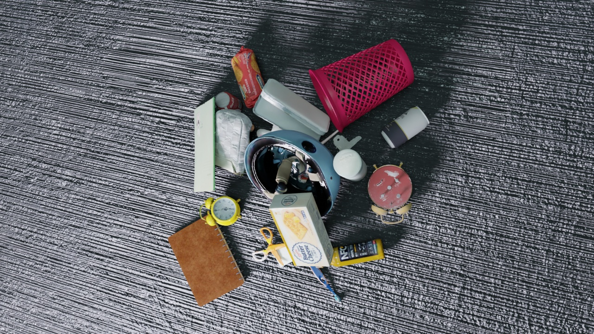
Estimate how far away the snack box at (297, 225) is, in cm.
108.0
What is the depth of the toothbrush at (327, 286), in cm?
117.0
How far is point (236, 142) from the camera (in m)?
1.133
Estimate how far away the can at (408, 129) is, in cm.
112.4
